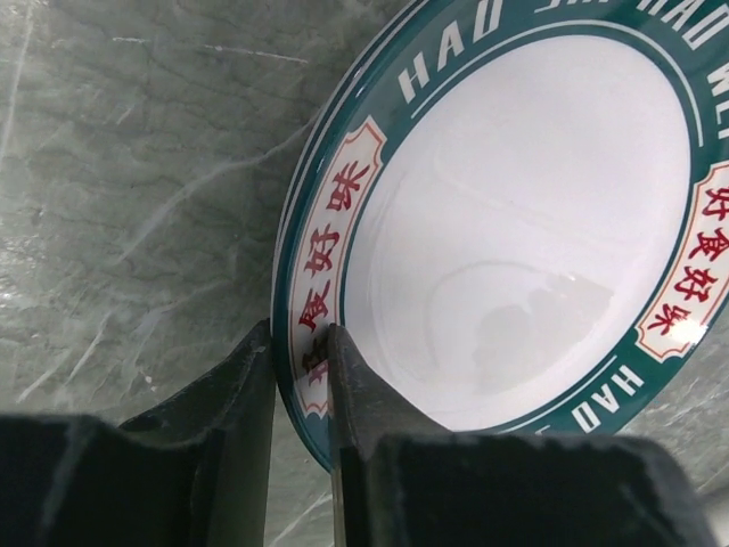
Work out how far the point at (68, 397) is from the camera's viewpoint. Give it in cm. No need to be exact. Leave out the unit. 15
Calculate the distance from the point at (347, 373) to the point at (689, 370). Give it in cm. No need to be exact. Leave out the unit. 29
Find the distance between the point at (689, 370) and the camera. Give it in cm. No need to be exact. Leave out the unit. 31
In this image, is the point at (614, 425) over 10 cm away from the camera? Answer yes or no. yes
